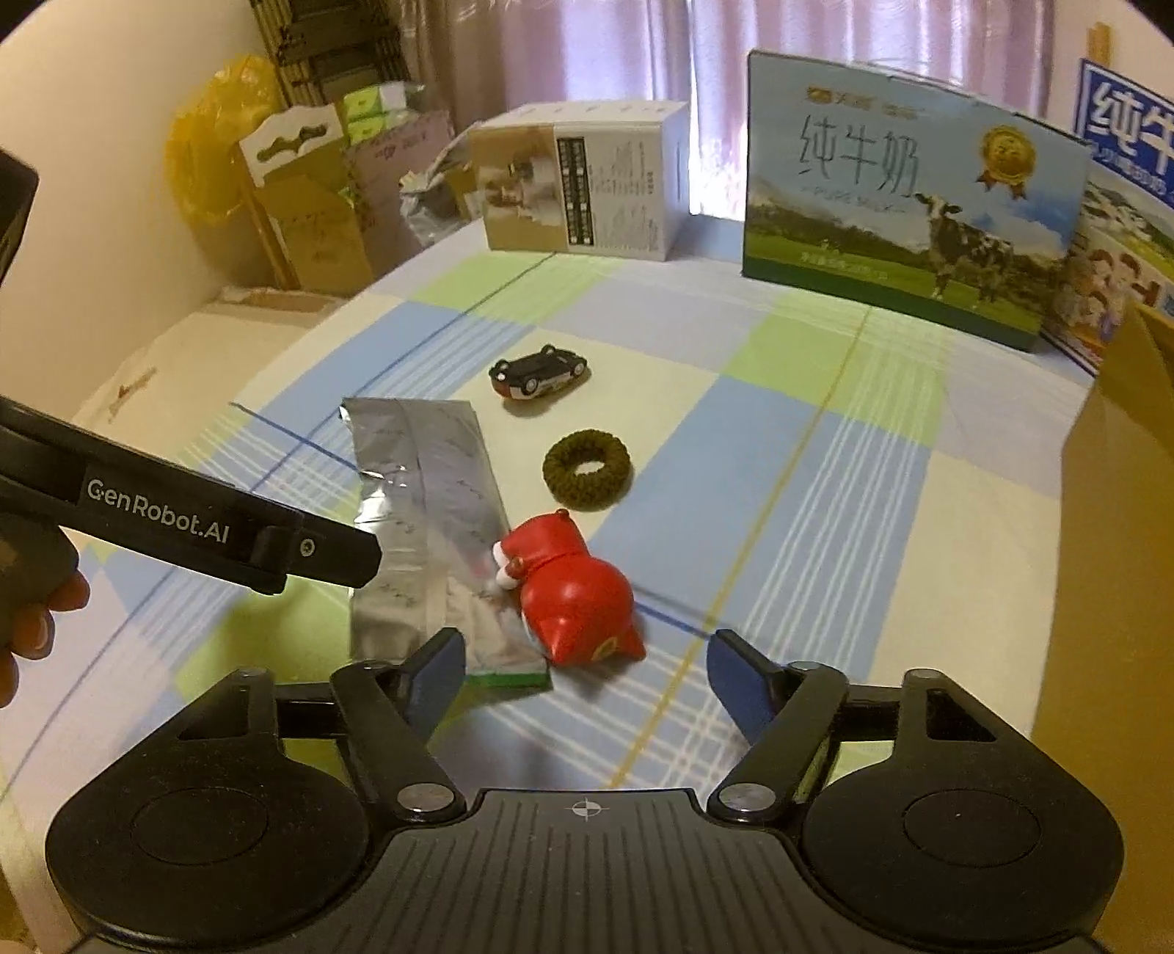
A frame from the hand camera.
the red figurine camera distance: 203 mm.
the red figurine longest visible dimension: 66 mm.
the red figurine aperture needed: 40 mm.
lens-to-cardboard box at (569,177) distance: 415 mm.
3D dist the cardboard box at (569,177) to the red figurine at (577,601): 385 mm.
